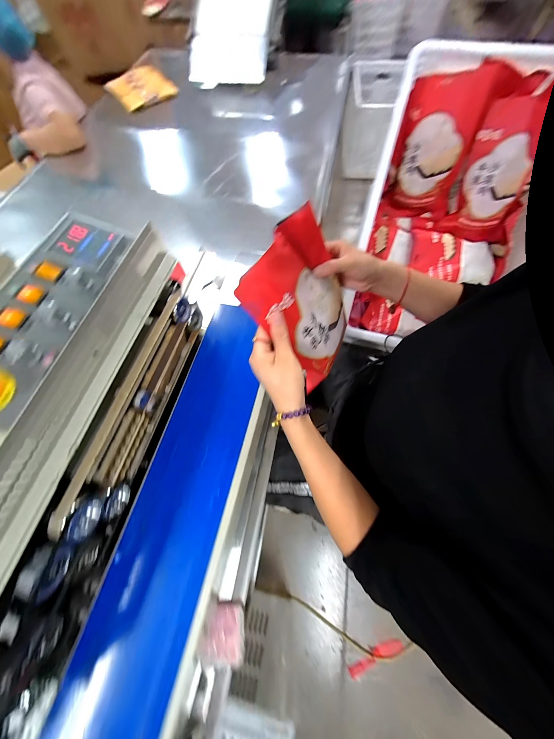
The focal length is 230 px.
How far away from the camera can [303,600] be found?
2.665 ft

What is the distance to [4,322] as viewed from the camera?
0.28m

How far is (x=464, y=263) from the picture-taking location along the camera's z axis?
647 mm

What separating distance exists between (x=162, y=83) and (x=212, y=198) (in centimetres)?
92.1

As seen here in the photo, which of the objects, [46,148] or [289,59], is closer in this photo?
[46,148]

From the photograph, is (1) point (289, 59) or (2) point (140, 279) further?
(1) point (289, 59)

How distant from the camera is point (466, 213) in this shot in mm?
634

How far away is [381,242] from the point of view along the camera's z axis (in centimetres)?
68.0

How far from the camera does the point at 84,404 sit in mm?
287

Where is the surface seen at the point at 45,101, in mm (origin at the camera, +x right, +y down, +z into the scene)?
(-944, -1091, 955)

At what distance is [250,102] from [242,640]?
82.68 inches

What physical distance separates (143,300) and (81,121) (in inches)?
52.21

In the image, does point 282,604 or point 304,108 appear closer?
point 282,604

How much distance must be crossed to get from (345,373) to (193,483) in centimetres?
42.0

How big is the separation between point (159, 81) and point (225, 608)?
208.7 cm

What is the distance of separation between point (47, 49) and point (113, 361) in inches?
105.82

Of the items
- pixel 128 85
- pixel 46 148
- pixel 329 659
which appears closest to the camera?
pixel 329 659

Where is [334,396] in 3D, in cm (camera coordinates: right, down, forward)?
(14.9, 6.9, 60.7)

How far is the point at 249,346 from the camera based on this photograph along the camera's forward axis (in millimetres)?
472

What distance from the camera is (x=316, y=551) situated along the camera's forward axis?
33.96 inches

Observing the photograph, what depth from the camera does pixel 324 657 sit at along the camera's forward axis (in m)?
0.77

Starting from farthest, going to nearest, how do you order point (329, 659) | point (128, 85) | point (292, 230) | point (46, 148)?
point (128, 85), point (46, 148), point (329, 659), point (292, 230)

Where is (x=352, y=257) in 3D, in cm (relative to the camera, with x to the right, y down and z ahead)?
(11.8, -17.6, 36.8)
